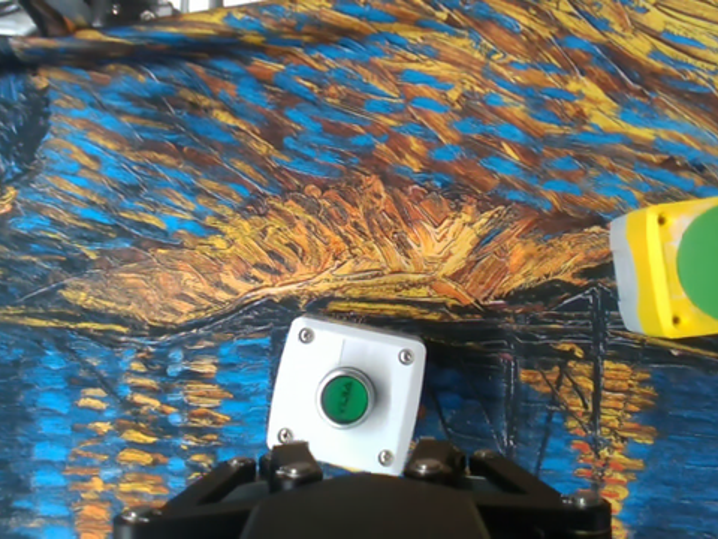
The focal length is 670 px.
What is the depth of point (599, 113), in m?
0.42
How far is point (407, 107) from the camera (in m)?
0.42
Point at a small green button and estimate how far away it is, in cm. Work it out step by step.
Location: (346, 397)
Edges: (344, 375), (344, 424)
Size in the image = 424 - 375 = 49 px
Actual size: about 2.4 cm
Depth = focal length * actual size / size in the image = 670 * 2.4 / 49 = 32.8 cm
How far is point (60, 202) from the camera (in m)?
0.43
